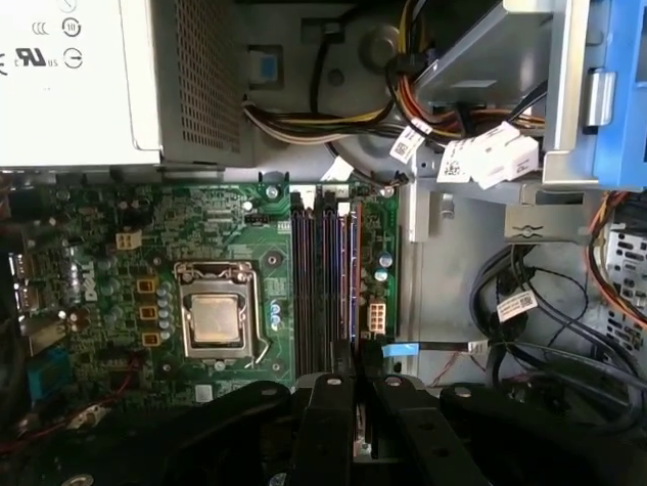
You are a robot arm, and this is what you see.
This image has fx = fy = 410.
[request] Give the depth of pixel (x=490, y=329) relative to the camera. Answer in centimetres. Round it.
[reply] I'd estimate 27cm.
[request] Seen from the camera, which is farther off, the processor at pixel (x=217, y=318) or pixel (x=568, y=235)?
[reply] My answer is the processor at pixel (x=217, y=318).
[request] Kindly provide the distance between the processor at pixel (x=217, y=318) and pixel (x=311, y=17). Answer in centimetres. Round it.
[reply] ~20cm
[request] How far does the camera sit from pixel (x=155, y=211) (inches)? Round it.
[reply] 10in from the camera.
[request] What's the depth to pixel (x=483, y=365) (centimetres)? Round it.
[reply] I'd say 26cm.
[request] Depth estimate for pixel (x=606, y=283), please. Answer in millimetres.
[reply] Its depth is about 227mm.
